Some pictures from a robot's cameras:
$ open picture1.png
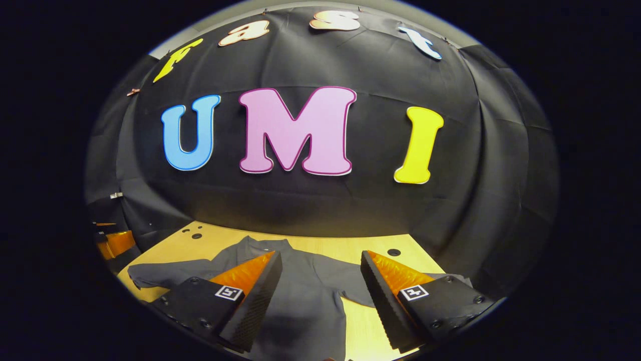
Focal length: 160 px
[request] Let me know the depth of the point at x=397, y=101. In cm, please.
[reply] 44.3
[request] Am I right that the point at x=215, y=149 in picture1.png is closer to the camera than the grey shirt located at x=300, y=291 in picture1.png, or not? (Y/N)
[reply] N
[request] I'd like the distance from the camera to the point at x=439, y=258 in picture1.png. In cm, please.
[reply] 63.0
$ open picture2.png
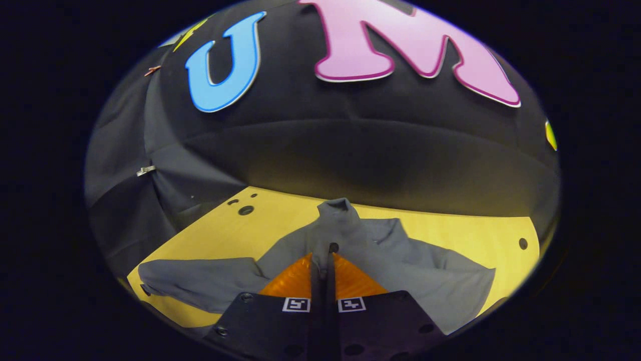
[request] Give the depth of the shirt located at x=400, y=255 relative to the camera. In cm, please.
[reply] 24.2
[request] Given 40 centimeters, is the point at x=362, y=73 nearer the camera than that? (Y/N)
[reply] Y
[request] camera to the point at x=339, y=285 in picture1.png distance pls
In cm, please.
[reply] 40.2
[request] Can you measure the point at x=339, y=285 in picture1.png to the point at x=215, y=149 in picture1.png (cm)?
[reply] 68.3
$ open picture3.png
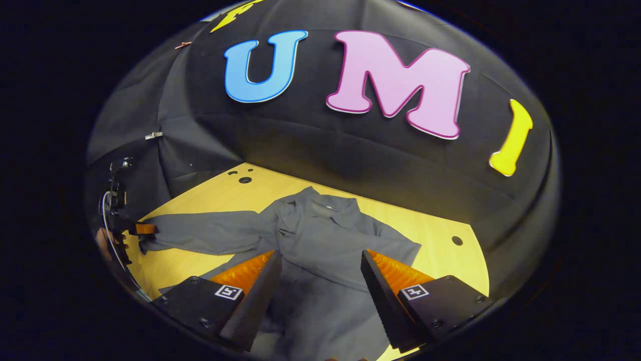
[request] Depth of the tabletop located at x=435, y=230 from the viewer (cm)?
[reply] 43.8
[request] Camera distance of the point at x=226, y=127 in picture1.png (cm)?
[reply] 45.8
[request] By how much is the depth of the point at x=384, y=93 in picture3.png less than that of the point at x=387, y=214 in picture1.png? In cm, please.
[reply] 32.2
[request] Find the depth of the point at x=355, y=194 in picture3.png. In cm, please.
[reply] 58.6
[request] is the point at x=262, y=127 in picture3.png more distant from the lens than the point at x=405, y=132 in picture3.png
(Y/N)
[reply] Y
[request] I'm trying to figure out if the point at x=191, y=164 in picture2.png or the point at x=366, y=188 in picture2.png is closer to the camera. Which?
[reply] point at x=366, y=188 in picture2.png
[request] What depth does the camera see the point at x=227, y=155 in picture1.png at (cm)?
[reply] 50.9
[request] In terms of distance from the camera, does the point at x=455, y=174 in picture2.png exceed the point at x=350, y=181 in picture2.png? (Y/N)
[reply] N
